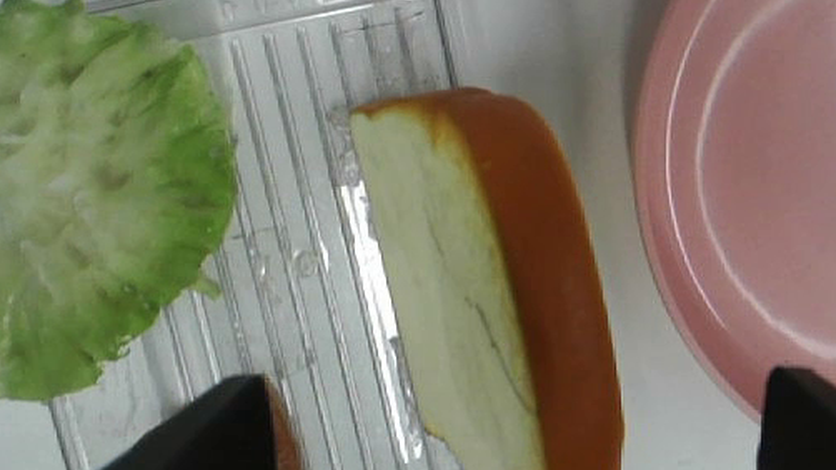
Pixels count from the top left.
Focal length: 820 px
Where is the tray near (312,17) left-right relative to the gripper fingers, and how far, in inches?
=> Left: 2.5in
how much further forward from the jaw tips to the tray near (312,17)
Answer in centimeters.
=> Approx. 17.8cm
